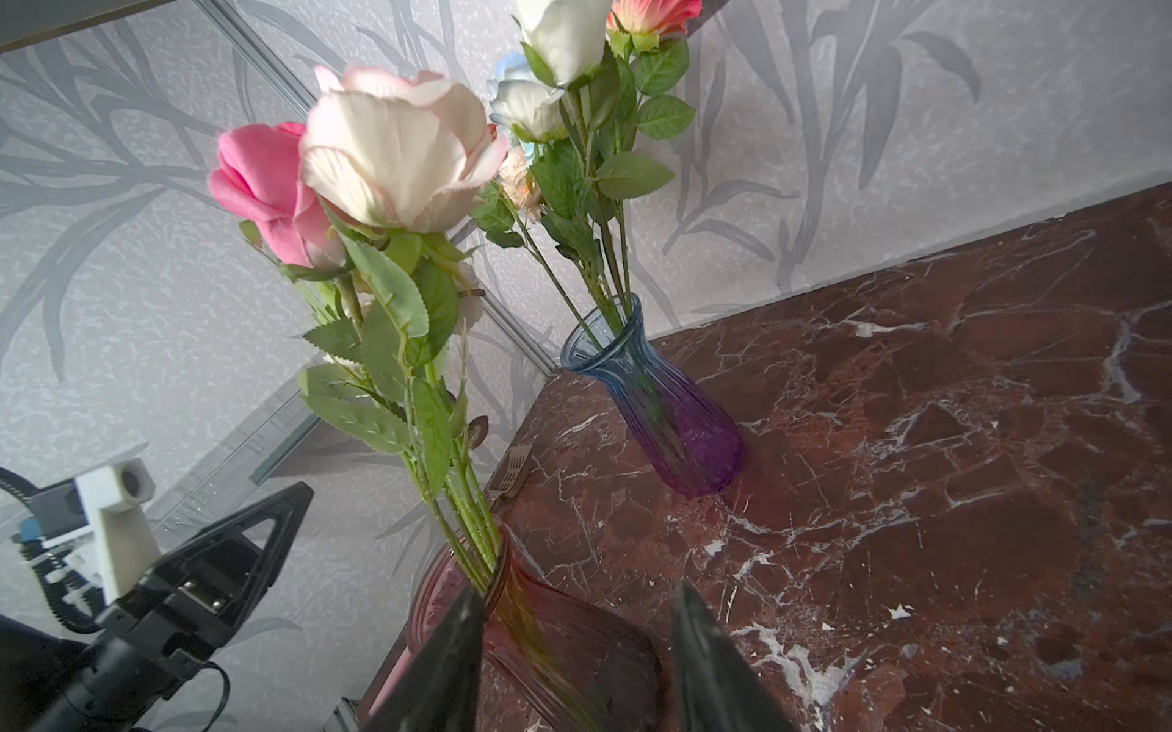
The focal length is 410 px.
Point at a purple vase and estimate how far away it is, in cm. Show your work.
Location: (685, 433)
Opposite edges: (588, 316), (722, 489)
Size in pixels = √((722 - 588)² + (489 - 316)²) = 219 px
Real size ≈ 23.6 cm
Depth = focal length × real size / size in pixels = 410 × 23.6 / 219 = 44.2 cm
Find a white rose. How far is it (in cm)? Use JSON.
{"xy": [400, 150], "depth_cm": 15.1}
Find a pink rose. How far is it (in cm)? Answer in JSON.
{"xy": [254, 184], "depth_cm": 16.3}
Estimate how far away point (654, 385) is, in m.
0.426
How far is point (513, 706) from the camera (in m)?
0.464
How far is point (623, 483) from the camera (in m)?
0.584
